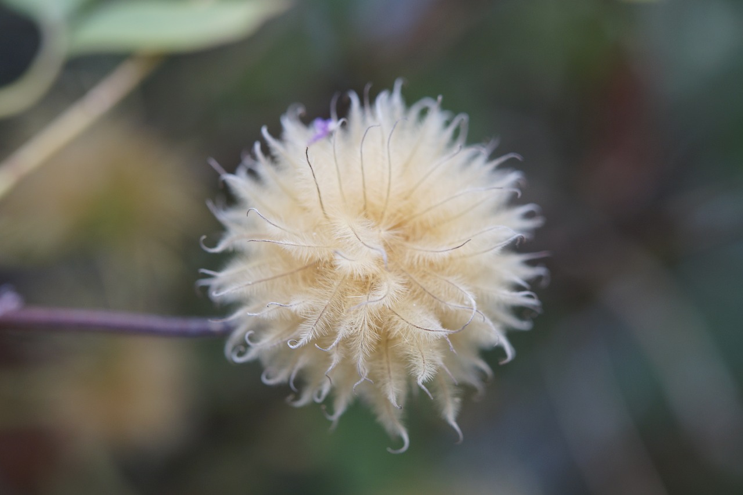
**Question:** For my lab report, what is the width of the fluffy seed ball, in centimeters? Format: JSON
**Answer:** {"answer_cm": 4}

